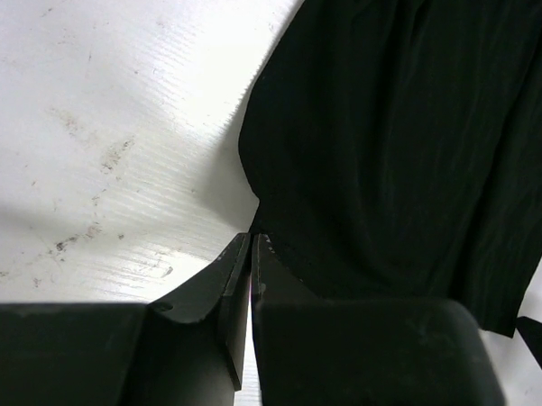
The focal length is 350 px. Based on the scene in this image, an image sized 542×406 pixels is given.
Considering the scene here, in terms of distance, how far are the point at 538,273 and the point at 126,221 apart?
406 mm

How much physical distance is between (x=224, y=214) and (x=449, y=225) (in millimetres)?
190

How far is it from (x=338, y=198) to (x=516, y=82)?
0.634 ft

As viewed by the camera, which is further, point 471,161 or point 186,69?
point 471,161

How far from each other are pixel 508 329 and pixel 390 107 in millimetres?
289

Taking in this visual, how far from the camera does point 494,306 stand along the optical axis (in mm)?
341

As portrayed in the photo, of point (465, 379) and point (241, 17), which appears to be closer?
point (465, 379)

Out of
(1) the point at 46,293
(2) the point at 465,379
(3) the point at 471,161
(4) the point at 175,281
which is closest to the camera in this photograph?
(2) the point at 465,379

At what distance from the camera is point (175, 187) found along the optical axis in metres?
0.179

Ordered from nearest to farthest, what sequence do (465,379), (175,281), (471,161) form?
(465,379)
(175,281)
(471,161)

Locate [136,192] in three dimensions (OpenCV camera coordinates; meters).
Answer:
(-0.066, -0.005, 0.171)

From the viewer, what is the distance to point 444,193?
0.271 m

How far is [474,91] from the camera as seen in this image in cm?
26.2

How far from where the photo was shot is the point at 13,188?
0.483 feet

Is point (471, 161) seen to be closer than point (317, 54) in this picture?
No

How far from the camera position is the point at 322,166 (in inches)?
8.27

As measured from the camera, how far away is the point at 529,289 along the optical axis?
1.207 ft

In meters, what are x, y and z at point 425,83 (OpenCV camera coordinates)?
(0.104, -0.081, 0.238)

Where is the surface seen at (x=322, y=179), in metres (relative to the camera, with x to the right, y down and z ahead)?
(0.031, -0.014, 0.212)

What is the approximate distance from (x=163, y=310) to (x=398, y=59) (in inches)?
8.27

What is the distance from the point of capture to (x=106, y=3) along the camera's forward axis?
149mm

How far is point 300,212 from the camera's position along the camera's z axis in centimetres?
21.4

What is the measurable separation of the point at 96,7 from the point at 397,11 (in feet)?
0.558
